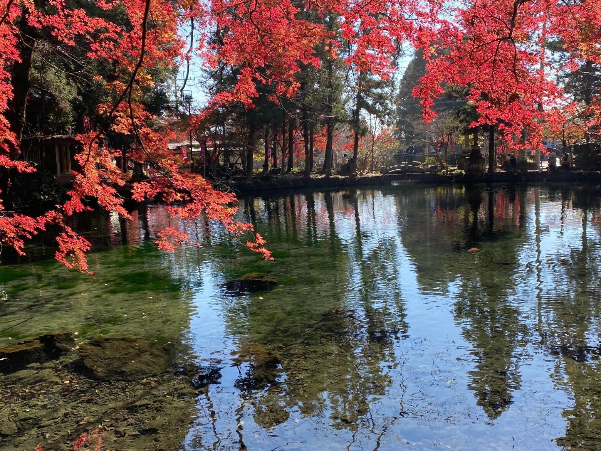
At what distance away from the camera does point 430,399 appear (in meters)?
4.30

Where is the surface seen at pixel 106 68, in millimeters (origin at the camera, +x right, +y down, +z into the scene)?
(-5834, -4696, 15534)

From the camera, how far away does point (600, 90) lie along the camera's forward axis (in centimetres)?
797

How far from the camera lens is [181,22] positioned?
7.21 meters

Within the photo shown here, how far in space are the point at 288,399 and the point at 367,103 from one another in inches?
1131

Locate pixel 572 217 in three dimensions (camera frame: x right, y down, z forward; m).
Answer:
(7.88, -0.24, 14.79)

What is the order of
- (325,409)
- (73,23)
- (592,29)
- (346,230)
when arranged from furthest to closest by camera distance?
(346,230) > (73,23) > (592,29) > (325,409)

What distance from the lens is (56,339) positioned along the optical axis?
6035 millimetres

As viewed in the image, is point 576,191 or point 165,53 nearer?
point 165,53

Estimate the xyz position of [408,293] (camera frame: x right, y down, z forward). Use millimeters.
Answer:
(1632, 1032, 7715)

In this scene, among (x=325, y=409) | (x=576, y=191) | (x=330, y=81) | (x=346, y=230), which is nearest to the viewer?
(x=325, y=409)

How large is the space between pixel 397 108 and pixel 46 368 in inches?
1735

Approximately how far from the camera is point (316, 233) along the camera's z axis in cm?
1417

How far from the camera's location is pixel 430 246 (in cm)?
1151

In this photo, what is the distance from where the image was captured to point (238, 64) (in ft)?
25.7

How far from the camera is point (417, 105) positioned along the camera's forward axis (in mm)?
44764

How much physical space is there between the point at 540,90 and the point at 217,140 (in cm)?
2555

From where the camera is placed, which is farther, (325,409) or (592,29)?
(592,29)

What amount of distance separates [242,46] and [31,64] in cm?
671

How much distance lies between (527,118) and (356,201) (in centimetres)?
1541

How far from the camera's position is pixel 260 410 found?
13.9ft

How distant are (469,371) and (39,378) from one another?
4162 mm

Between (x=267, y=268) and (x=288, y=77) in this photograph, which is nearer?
(x=288, y=77)
